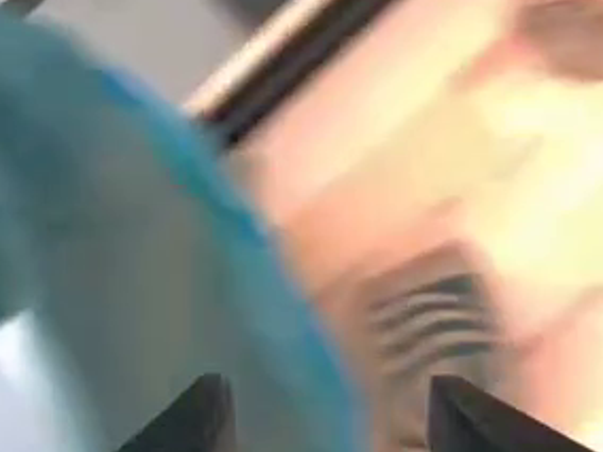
How far from the camera would you say the surface at (126, 117) is? [millimeters]

248mm

Compared with the surface at (207, 281), is the surface at (302, 56) farther from the camera? Return a boolean.

true

So how far away from us is the surface at (576, 217) in this picture? [millimeters]

338mm

